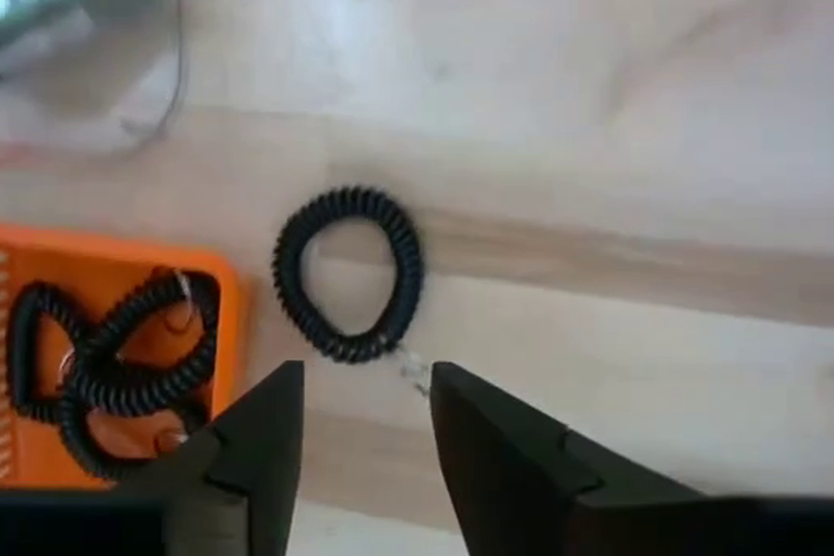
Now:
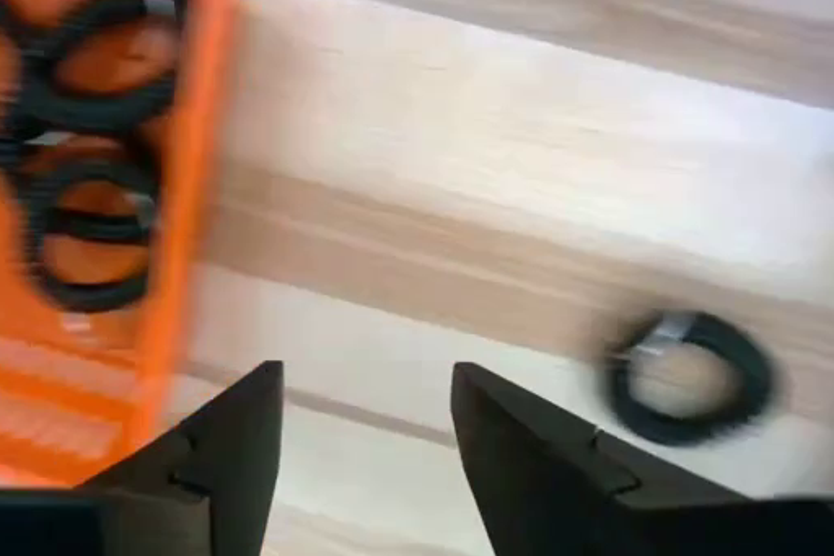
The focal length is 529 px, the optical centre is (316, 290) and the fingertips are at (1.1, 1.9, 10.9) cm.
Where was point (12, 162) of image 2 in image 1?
[74, 416]
